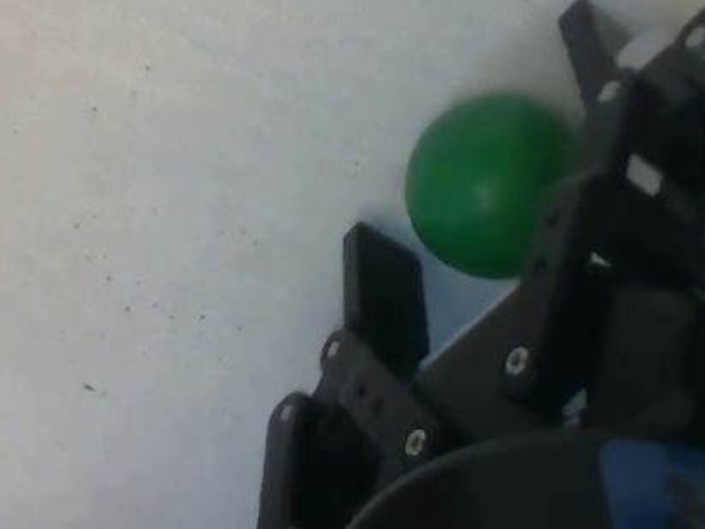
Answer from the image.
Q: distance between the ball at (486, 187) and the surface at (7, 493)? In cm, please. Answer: 21.3
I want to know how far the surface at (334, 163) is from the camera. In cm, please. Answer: 27.0
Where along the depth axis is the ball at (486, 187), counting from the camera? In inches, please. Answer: 9.0
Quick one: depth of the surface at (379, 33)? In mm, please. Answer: 248
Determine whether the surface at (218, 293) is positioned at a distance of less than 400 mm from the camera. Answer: Yes
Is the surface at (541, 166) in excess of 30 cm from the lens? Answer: No
